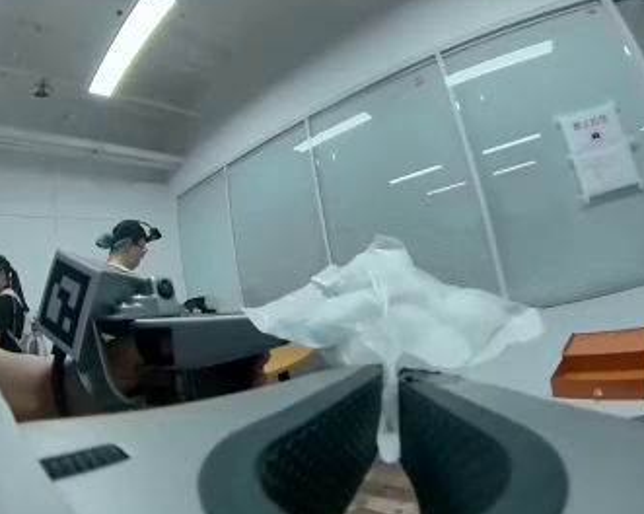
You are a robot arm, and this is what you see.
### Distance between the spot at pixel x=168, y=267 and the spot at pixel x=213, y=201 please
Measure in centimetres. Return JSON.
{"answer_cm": 103.5}

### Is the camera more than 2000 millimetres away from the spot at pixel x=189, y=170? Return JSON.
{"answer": true}

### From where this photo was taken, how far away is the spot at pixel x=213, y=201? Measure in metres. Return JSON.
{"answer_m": 3.012}

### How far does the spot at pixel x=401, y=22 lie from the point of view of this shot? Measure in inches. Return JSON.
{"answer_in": 63.7}

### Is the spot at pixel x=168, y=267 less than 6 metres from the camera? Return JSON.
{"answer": true}

